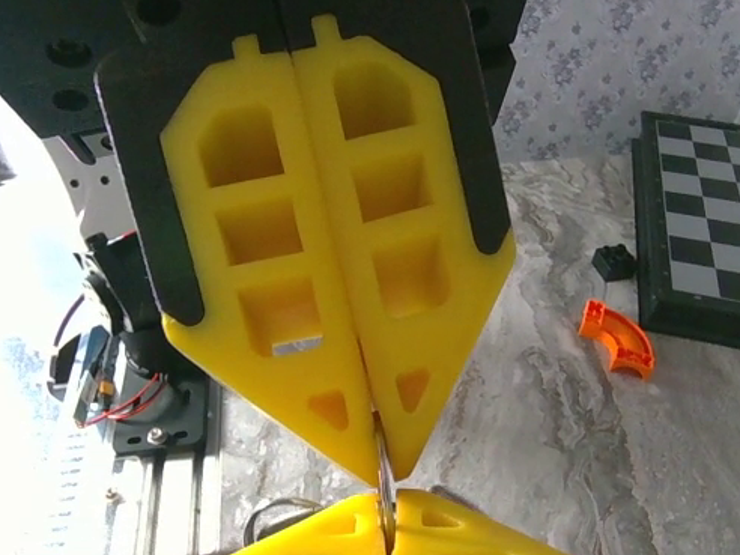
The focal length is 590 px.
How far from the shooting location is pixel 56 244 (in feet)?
2.06

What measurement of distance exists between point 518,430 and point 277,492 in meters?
0.19

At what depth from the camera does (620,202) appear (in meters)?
0.69

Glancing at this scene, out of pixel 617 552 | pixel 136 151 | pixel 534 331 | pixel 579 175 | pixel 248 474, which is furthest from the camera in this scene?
pixel 579 175

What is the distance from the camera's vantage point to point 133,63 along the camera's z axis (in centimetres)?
8.2

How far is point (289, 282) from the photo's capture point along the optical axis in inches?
3.26

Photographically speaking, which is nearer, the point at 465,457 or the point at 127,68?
the point at 127,68

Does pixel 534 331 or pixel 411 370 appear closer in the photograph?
pixel 411 370

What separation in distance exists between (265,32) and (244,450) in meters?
0.41

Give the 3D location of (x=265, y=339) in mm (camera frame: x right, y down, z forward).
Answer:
(-16, 9, 89)

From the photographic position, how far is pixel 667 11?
705mm

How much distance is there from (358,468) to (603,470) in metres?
0.41

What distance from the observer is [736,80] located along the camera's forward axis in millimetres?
786

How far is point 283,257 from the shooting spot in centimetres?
8.2

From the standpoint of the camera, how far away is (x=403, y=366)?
0.08 metres

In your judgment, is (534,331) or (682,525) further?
(534,331)

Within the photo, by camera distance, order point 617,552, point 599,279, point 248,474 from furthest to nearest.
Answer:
point 599,279 > point 248,474 > point 617,552

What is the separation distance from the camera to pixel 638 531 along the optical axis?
0.40 meters

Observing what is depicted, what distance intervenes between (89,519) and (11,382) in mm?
160

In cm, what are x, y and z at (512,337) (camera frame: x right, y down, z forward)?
(13.1, 5.6, 53.6)

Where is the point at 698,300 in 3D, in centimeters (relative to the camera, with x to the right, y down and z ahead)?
(29.2, 2.0, 51.2)

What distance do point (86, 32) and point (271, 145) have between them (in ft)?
0.12

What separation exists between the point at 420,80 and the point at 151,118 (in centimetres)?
3.7
